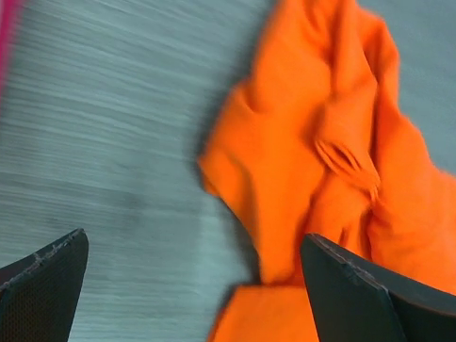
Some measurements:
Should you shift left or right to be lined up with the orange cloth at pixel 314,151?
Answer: My answer: right.
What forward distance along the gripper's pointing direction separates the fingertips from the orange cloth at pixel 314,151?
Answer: Roughly 0.085 metres.
